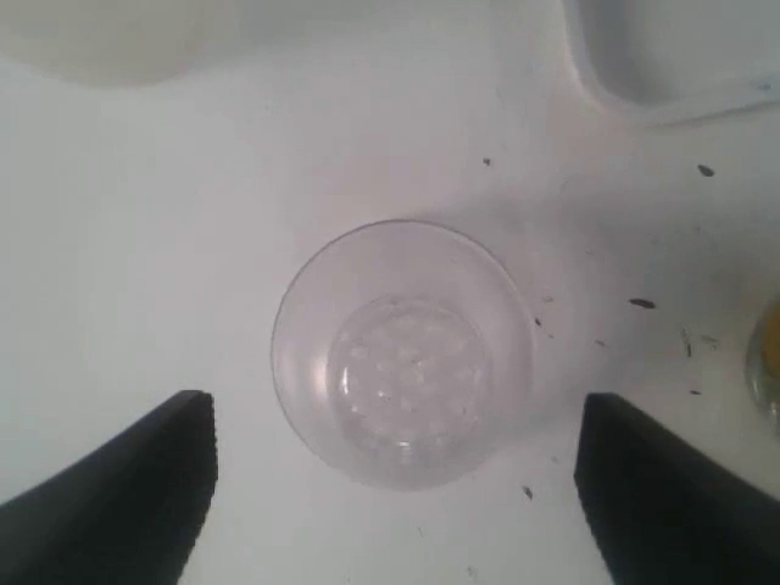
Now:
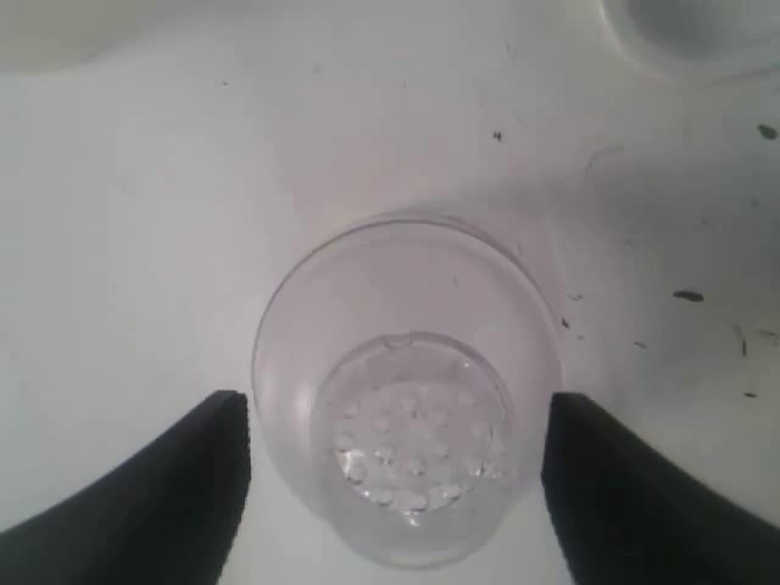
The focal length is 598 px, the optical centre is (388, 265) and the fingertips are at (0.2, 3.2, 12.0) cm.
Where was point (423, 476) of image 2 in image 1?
[415, 413]
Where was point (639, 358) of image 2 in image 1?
[599, 355]
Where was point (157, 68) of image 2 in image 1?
[207, 95]
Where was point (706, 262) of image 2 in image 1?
[656, 275]
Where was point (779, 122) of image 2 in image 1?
[716, 163]
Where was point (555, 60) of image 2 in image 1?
[534, 104]
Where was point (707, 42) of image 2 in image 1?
[657, 93]
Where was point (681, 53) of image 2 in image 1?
[636, 102]
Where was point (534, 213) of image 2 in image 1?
[515, 226]
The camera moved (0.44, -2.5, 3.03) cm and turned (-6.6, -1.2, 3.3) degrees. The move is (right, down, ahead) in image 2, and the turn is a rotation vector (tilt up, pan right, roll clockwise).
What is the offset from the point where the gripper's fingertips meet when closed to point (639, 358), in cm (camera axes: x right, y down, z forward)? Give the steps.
In image 1: (599, 355)
Lens distortion: small
Without the rotation = (599, 355) rotated by (6.6, 1.2, -3.3) degrees = (614, 273)
Parallax in y = 273 − 358 = -85 px
Pixels from centre = 273 − 265 = 8 px
Depth = (focal length × move down − pixels from centre × move ahead) ÷ parallax = (598 × (-2.5) − 8 × 3.03) ÷ (-85) = (-1495 − 24.24) ÷ (-85) = -1519.24 ÷ (-85) = 17.9 cm
Right of the camera = (x − centre x) × depth ÷ focal length = (639 − 388) × 17.9 ÷ 598 = 7.5 cm
Down from the camera = (y − centre y) × depth ÷ focal length = (358 − 265) × 17.9 ÷ 598 = 2.8 cm
From the fingertips = (right, down, depth) − fingertips = (7.5, 2.8, 17.9) − (0.2, 3.2, 12.0) = (7.3, -0.4, 5.9) cm
Between the fingers? no
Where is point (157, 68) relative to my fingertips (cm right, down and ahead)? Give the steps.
In image 1: (207, 95)
Lens distortion: small
Without the rotation = (207, 95) rotated by (6.6, 1.2, -3.3) degrees = (202, 30)
Parallax in x = 202 − 157 = 45 px
Pixels from centre = 202 − 388 = -186 px
Depth = (focal length × move right − pixels from centre × move ahead) ÷ parallax = (598 × 0.44 − (-186) × 3.03) ÷ 45 = (263.12 − (-563.58)) ÷ 45 = 826.7 ÷ 45 = 18.4 cm
Right of the camera = (x − centre x) × depth ÷ focal length = (157 − 388) × 18.4 ÷ 598 = -7.1 cm
Down from the camera = (y − centre y) × depth ÷ focal length = (68 − 265) × 18.4 ÷ 598 = -6.1 cm
From the fingertips = (right, down, depth) − fingertips = (-7.1, -6.1, 18.4) − (0.2, 3.2, 12.0) = (-7.3, -9.3, 6.4) cm
Between the fingers? no
